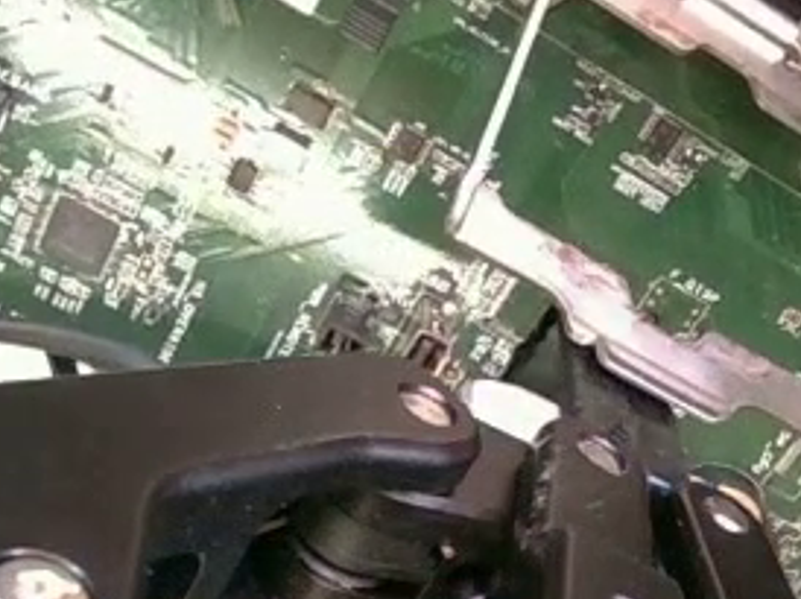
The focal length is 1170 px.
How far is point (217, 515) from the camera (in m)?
0.09
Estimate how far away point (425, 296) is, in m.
0.20
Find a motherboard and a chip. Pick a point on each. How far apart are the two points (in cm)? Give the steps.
Motherboard: at (168, 33), depth ≈ 17.6 cm
Chip: at (77, 238), depth ≈ 19.2 cm
Difference in the image plane ≈ 3.5 cm
Depth difference = 19.2 - 17.6 = 1.6 cm
Distance = sqrt(difference in the image plane^2 + depth difference^2) = sqrt(3.5^2 + 1.6^2) = 3.8 cm
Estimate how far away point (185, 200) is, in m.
0.19
